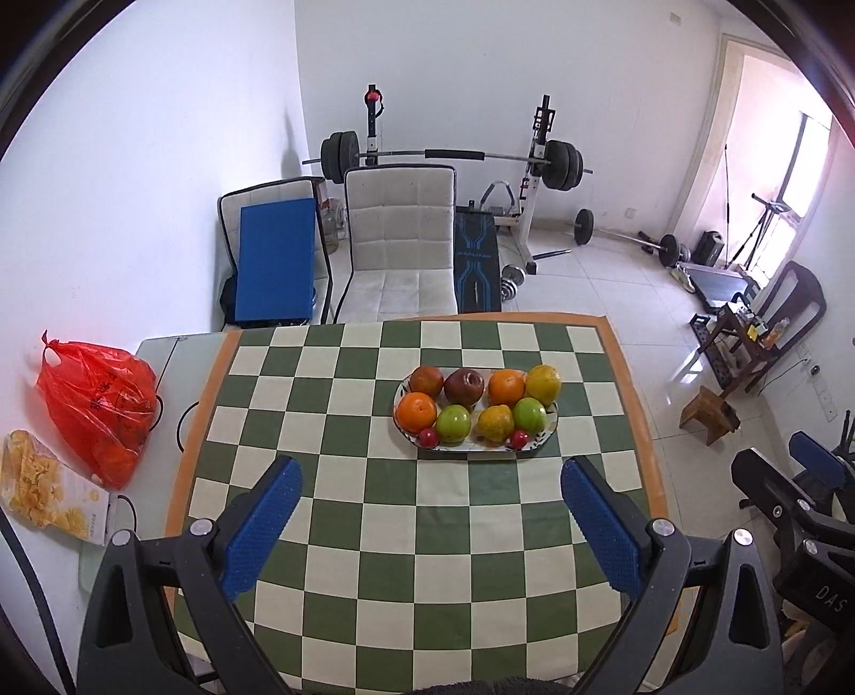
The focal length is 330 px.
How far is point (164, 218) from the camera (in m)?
0.672
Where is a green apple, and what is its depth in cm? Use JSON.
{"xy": [529, 414], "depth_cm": 48.8}
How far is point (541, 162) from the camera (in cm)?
158.2
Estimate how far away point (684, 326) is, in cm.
174.5
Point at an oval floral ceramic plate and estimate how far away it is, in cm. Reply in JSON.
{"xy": [473, 442], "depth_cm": 50.5}
